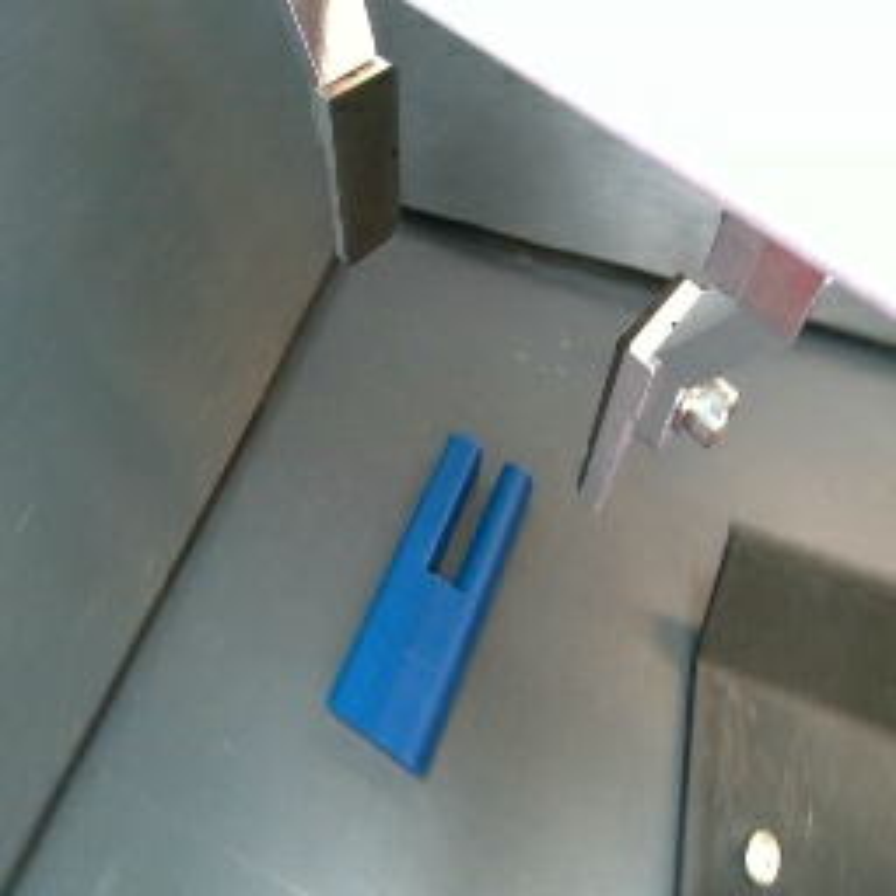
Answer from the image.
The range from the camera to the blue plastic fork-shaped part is twenty centimetres.
